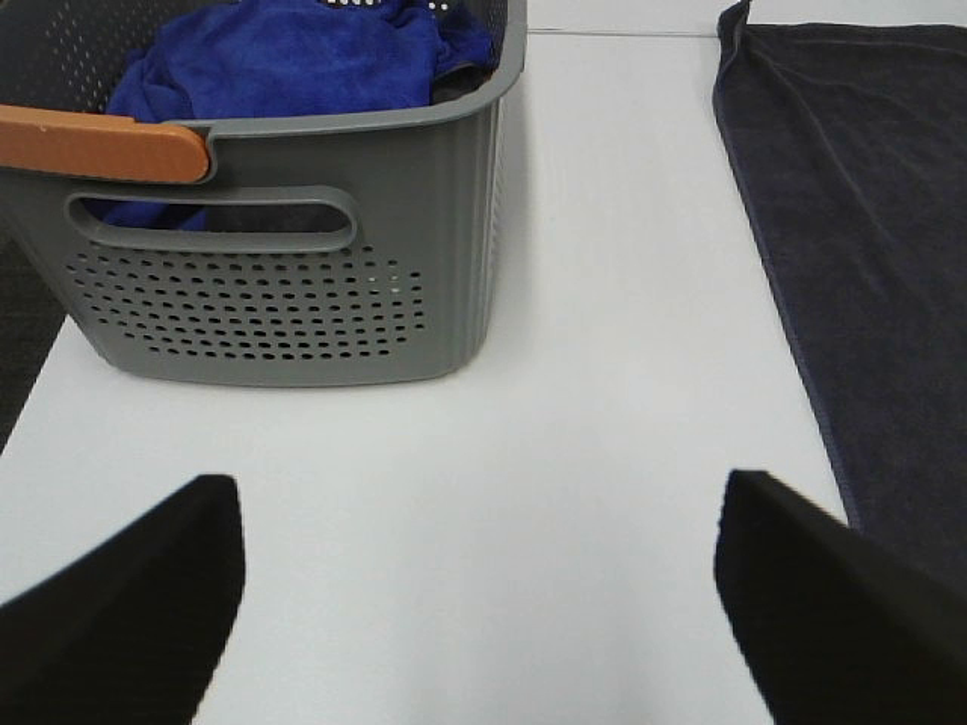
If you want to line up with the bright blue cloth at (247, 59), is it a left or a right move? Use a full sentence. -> The bright blue cloth at (247, 59) is positioned to the gripper's left.
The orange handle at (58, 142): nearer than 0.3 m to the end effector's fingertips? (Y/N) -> Y
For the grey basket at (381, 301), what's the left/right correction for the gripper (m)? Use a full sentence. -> Seen from the wrist camera, the grey basket at (381, 301) is offset from the fingertips by 0.046 m left.
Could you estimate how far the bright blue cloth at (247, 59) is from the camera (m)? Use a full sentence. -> The bright blue cloth at (247, 59) sits 0.465 m from the camera.
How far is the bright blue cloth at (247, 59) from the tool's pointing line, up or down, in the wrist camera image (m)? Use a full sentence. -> On the wrist cam picture, the bright blue cloth at (247, 59) is away from where the fingers aim, vertically, by 0.064 m up.
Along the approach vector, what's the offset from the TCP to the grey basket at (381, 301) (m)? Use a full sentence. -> To be level with the grey basket at (381, 301), the gripper must still advance 0.250 m.
